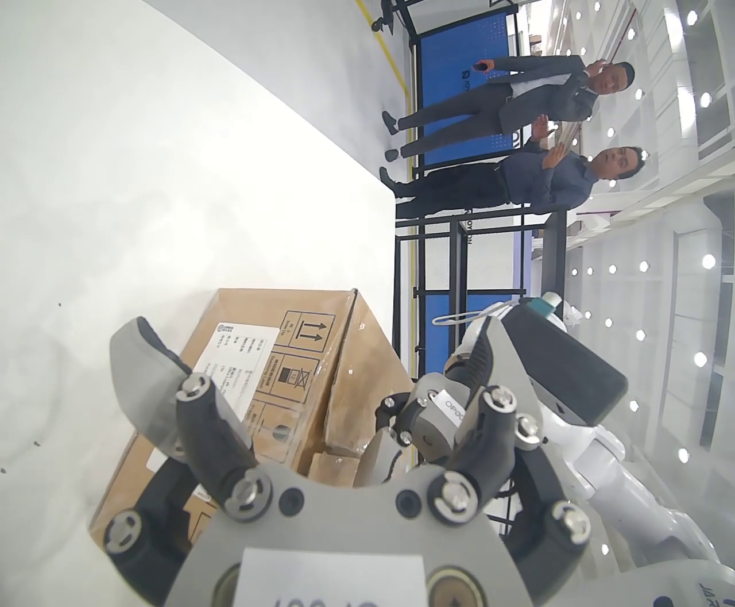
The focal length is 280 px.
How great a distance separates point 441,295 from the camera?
312.4 cm

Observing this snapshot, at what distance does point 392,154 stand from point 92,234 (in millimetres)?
2675

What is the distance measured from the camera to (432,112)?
82.19 inches

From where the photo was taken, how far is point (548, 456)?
0.258ft

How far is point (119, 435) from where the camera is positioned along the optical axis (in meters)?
0.212

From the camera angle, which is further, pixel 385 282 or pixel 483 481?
pixel 385 282

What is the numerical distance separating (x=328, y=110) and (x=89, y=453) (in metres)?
1.931

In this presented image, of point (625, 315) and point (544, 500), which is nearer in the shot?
point (544, 500)

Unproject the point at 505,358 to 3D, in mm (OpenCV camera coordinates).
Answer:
(57, 18, 100)

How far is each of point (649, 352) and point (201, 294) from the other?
6.493 m

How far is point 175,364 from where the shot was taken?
0.285 ft

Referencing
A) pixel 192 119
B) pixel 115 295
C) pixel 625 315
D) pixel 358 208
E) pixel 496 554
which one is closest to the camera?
pixel 496 554

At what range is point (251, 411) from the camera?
19.9cm

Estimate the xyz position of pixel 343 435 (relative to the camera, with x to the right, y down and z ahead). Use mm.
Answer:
(-6, 95, 205)

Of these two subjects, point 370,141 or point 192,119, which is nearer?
point 192,119

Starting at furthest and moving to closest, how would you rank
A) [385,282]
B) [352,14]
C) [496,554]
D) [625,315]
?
[625,315] → [352,14] → [385,282] → [496,554]

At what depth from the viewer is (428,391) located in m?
0.212

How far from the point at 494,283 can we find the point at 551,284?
209.3 centimetres

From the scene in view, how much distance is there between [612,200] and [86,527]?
21.169 feet

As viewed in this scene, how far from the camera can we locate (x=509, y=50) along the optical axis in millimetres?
2595

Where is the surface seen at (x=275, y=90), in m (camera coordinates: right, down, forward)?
(-0.353, -1.015, 1.238)

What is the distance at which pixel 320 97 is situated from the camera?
5.093ft

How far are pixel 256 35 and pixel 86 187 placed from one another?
1.446 meters
